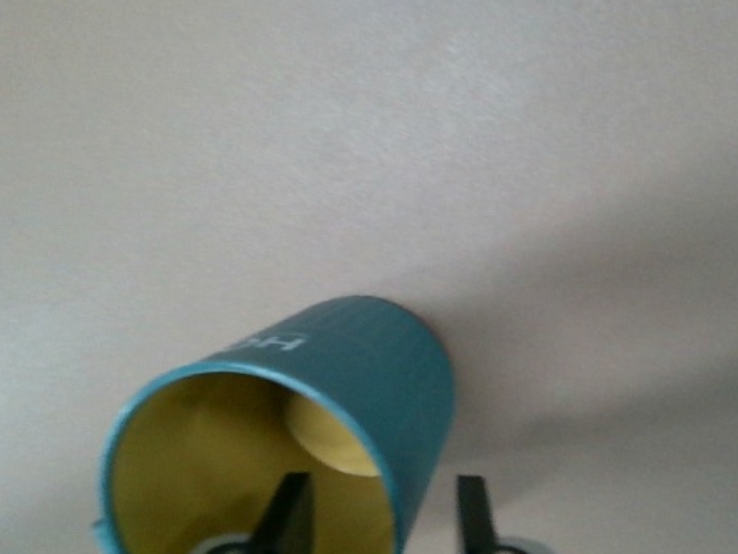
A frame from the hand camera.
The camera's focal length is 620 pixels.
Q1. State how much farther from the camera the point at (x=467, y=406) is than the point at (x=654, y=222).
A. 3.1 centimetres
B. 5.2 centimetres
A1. A. 3.1 centimetres

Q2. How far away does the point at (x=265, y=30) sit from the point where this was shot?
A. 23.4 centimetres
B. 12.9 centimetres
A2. A. 23.4 centimetres

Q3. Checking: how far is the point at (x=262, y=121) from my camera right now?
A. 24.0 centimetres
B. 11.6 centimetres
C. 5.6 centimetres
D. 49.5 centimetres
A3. A. 24.0 centimetres

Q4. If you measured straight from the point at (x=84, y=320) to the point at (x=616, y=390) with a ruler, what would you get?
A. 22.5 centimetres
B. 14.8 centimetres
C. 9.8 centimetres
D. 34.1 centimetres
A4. A. 22.5 centimetres

